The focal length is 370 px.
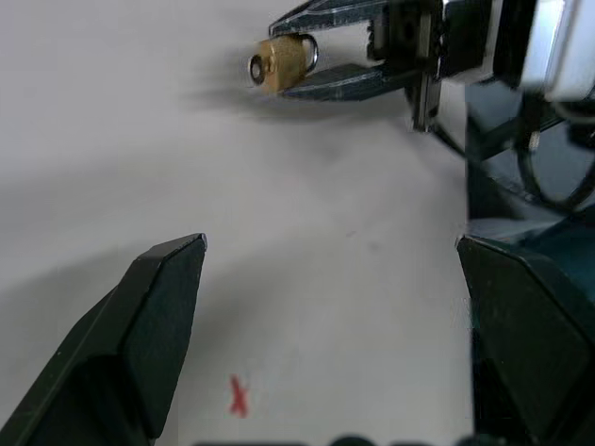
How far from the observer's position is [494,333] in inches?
3.35

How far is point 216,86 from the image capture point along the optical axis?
7.36 inches

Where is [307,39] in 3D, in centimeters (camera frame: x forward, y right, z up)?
(17.4, 0.5, 8.6)

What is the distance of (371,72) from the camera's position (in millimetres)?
178

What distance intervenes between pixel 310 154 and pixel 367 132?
0.062 metres

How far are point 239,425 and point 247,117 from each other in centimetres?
14.0

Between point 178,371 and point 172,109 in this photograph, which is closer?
point 178,371

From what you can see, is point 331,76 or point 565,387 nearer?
point 565,387

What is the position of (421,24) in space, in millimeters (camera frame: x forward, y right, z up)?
(164, 55, 88)

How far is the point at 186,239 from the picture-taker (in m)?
0.096

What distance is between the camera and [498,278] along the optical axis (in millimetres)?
85

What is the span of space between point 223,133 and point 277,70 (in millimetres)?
39

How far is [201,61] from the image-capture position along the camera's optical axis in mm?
187

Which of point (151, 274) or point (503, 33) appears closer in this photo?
point (151, 274)

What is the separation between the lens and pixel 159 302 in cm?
7.2

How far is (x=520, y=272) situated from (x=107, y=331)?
80mm

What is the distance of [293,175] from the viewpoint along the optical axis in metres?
0.196
